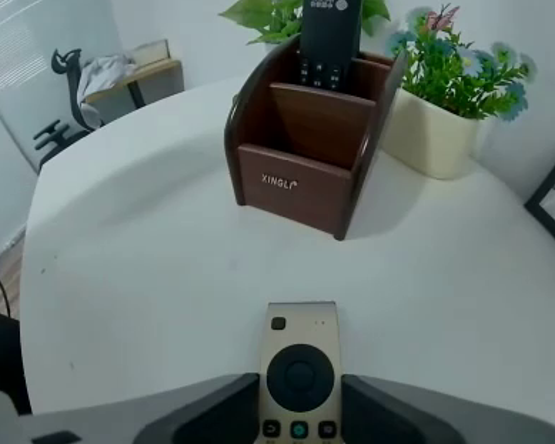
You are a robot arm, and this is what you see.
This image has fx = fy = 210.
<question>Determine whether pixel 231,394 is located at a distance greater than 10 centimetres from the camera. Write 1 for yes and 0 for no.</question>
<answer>0</answer>
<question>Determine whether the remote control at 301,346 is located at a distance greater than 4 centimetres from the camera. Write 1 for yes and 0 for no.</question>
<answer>1</answer>
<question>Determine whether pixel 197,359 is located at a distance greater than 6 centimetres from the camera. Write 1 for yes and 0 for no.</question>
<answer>1</answer>
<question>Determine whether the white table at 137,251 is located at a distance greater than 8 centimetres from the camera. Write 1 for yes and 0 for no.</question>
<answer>1</answer>
